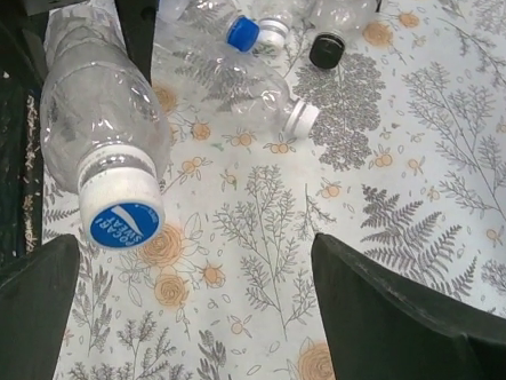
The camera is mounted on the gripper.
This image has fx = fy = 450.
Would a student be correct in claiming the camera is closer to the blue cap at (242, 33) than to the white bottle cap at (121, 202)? No
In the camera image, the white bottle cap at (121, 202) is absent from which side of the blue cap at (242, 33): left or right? Right
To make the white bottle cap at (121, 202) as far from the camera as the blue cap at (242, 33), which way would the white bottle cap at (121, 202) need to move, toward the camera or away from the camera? Away from the camera
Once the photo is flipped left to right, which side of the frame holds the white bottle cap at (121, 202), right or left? Right
